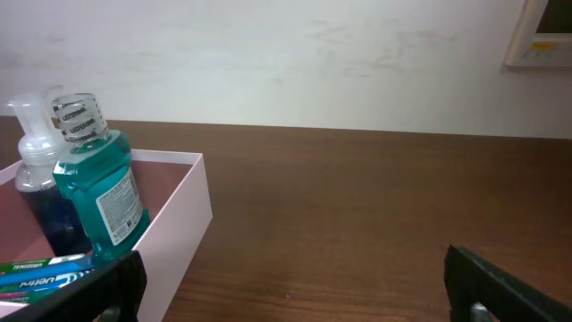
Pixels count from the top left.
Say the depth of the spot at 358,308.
~26.4 cm

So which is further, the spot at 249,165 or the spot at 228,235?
The spot at 249,165

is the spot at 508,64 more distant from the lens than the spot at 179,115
No

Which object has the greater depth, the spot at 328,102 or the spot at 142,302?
The spot at 328,102

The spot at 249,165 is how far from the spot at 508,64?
~48.9 cm

